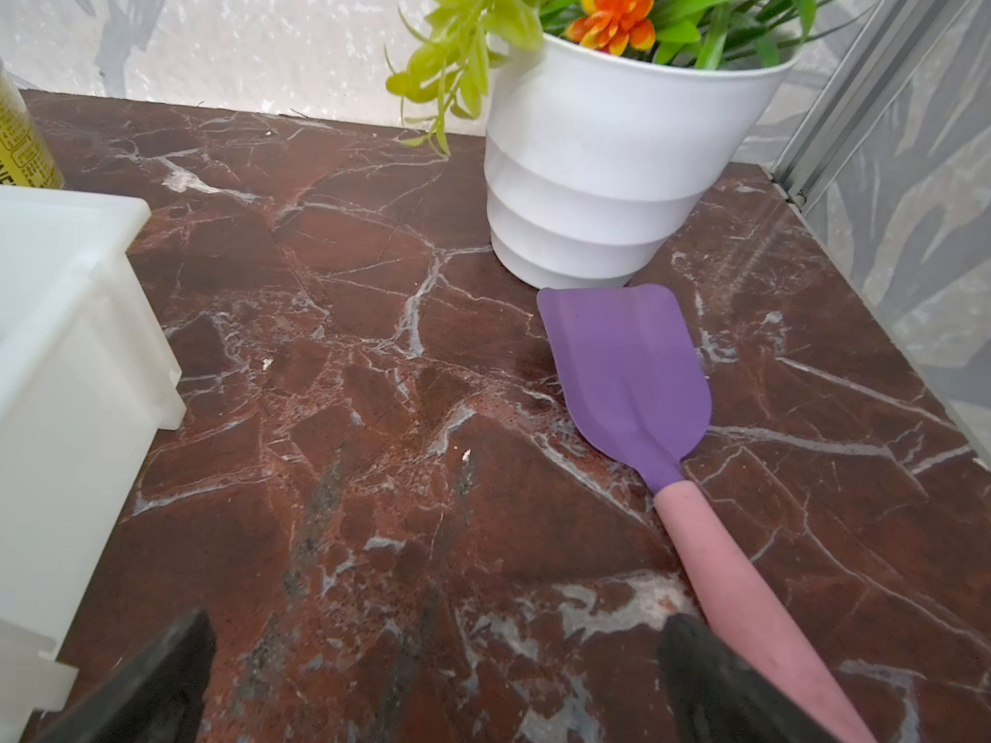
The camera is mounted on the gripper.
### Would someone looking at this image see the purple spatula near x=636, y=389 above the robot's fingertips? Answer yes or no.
Yes.

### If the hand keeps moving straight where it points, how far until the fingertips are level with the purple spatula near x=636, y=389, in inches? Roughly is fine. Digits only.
5

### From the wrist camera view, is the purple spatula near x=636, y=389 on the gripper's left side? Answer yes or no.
No.

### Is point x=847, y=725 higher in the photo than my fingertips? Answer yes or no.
No.

